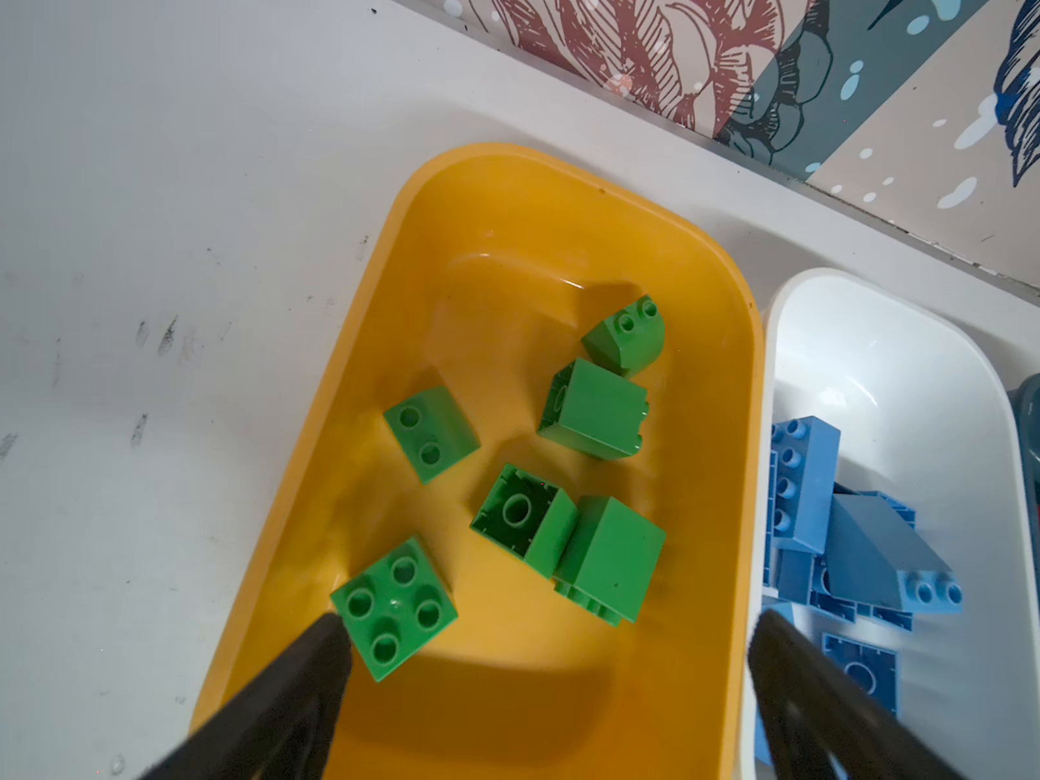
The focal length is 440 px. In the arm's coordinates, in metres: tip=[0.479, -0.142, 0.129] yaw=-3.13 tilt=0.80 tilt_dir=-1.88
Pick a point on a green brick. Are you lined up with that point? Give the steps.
Green brick: pixel (395, 608)
Going straight down, the gripper lands at: (464, 574)
Error right in the picture ≈ -0.029 m
Error up in the picture ≈ -0.006 m
Picture right, in the arm's axes = (cos(yaw), sin(yaw)) = (cos(-3.13), sin(-3.13)) = (-1.000, -0.012)
Picture up, in the arm's axes = (-sin(yaw), cos(yaw)) = (0.012, -1.000)
Move = error right × picture right + error up × picture up = -0.029 × (-1.000, -0.012) + (-0.006) × (0.012, -1.000) = (0.029, 0.006) m
New position = tip + move = (0.479, -0.142) + (0.029, 0.006) = (0.508, -0.136) m
Distance to move = √(0.029² + 0.006²) = 0.030 m
Lined up (within 0.02 m)? 0.030 ≥ 0.02, so no
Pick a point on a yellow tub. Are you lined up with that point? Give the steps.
Yellow tub: pixel (517, 247)
Going straight down, the gripper lands at: (464, 574)
Error right in the picture ≈ 0.019 m
Error up in the picture ≈ 0.147 m
Picture right, in the arm's axes = (cos(yaw), sin(yaw)) = (cos(-3.13), sin(-3.13)) = (-1.000, -0.012)
Picture up, in the arm's axes = (-sin(yaw), cos(yaw)) = (0.012, -1.000)
Move = error right × picture right + error up × picture up = 0.019 × (-1.000, -0.012) + 0.147 × (0.012, -1.000) = (-0.017, -0.147) m
New position = tip + move = (0.479, -0.142) + (-0.017, -0.147) = (0.462, -0.289) m
Distance to move = √((-0.017)² + (-0.147)²) = 0.148 m
Lined up (within 0.02 m)? 0.148 ≥ 0.02, so no
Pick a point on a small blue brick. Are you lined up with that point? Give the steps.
Small blue brick: pixel (803, 440)
Going straight down, the gripper lands at: (464, 574)
Error right in the picture ≈ 0.172 m
Error up in the picture ≈ 0.058 m
Picture right, in the arm's axes = (cos(yaw), sin(yaw)) = (cos(-3.13), sin(-3.13)) = (-1.000, -0.012)
Picture up, in the arm's axes = (-sin(yaw), cos(yaw)) = (0.012, -1.000)
Move = error right × picture right + error up × picture up = 0.172 × (-1.000, -0.012) + 0.058 × (0.012, -1.000) = (-0.171, -0.060) m
New position = tip + move = (0.479, -0.142) + (-0.171, -0.060) = (0.308, -0.202) m
Distance to move = √((-0.171)² + (-0.060)²) = 0.181 m
Lined up (within 0.02 m)? 0.181 ≥ 0.02, so no
